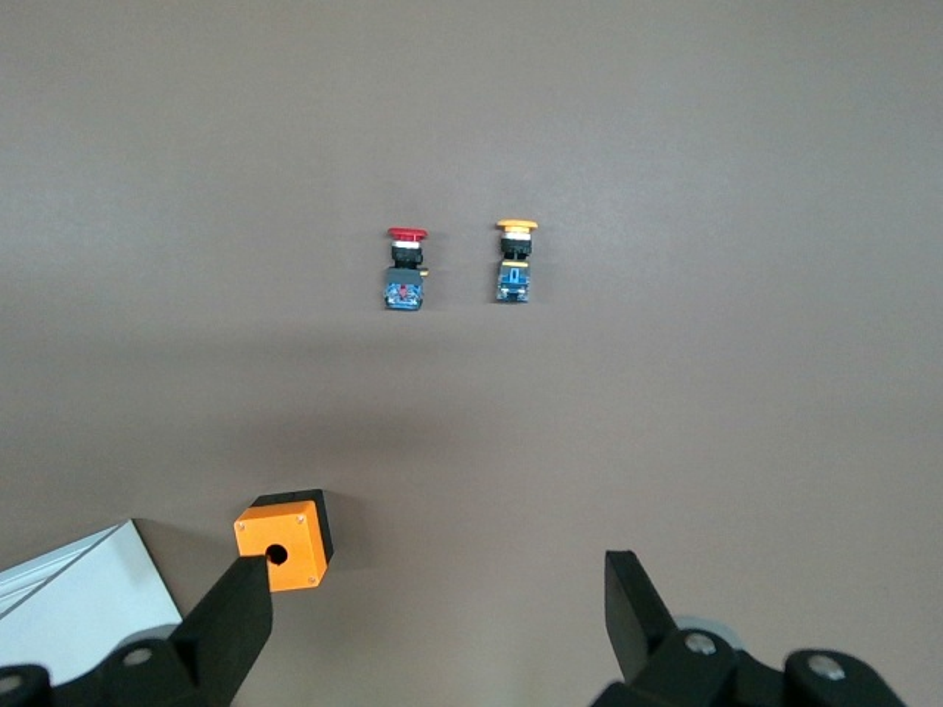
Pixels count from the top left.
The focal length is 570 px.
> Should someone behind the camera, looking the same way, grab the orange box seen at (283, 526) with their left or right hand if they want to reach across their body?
right
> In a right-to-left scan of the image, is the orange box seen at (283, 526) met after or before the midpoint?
after
